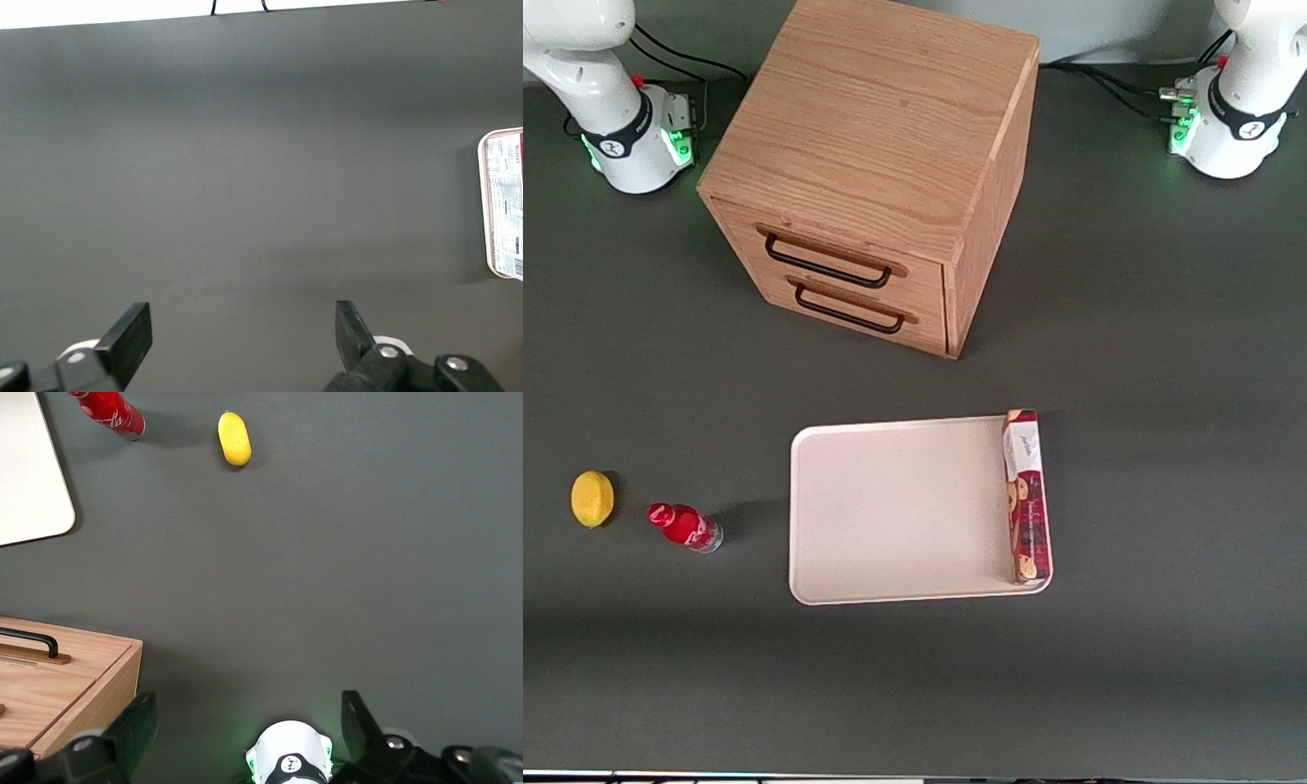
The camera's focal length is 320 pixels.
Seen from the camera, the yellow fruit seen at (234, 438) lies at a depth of 50.4 centimeters.
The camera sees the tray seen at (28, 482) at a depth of 53.8 centimeters.
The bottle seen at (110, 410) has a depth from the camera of 43.1 centimeters.
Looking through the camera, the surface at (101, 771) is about 8.4 centimeters away.
